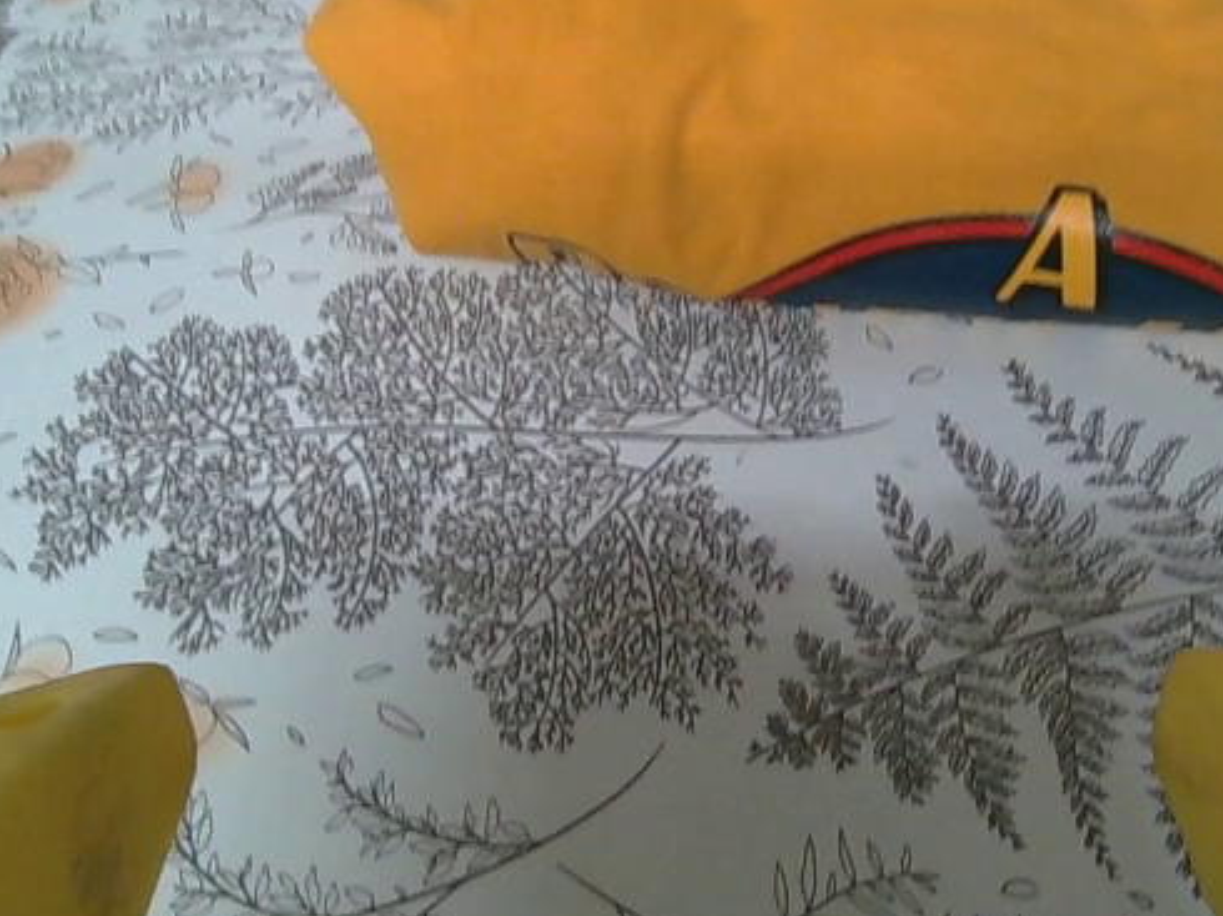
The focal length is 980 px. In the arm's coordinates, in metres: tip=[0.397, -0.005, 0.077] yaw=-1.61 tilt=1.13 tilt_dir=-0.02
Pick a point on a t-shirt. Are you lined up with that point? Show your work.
T-shirt: at (857, 8)
Going straight down, the gripper lands at: (691, 849)
Error right in the image ≈ 0.036 m
Error up in the image ≈ 0.127 m
Image right, in the arm's axes = (cos(yaw), sin(yaw)) = (cos(-1.61), sin(-1.61)) = (-0.039, -0.999)
Image up, in the arm's axes = (-sin(yaw), cos(yaw)) = (0.999, -0.039)
Move = error right × image right + error up × image up = 0.036 × (-0.039, -0.999) + 0.127 × (0.999, -0.039) = (0.125, -0.041) m
Goal = tip + move = (0.397, -0.005) + (0.125, -0.041) = (0.522, -0.046) m
Distance to move = √(0.125² + (-0.041)²) = 0.132 m
Lined up (within 0.02 m)? 0.132 ≥ 0.02, so no
